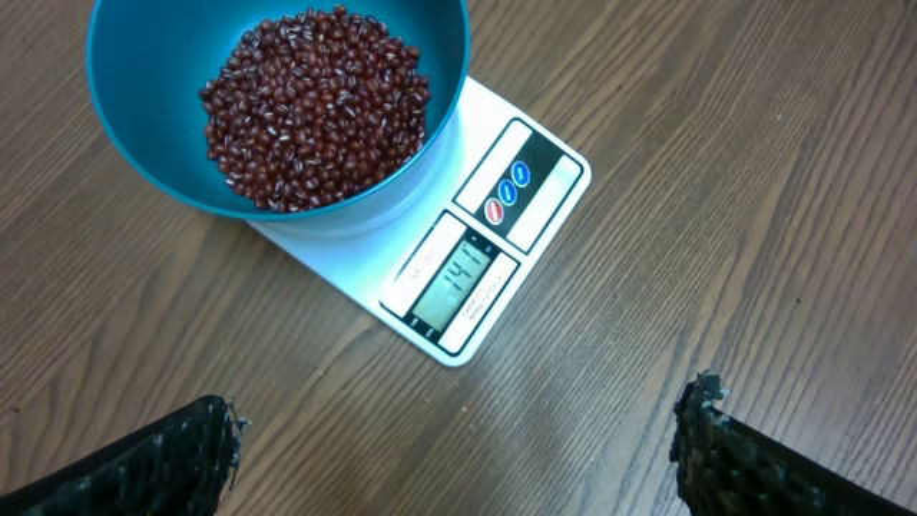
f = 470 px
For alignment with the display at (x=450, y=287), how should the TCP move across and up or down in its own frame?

Left 0.2 inches, down 2.4 inches

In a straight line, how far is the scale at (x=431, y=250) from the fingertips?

Around 7.1 inches

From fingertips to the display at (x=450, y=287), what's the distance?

Around 6.9 inches

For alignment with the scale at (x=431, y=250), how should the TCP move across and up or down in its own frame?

Left 0.6 inches, down 1.6 inches

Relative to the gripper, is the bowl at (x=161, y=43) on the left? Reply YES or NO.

YES

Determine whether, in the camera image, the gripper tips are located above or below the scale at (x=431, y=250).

Below

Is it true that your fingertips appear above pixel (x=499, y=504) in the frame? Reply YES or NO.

YES

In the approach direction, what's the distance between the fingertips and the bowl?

Around 7.2 inches

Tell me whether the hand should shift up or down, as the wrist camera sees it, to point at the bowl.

Up

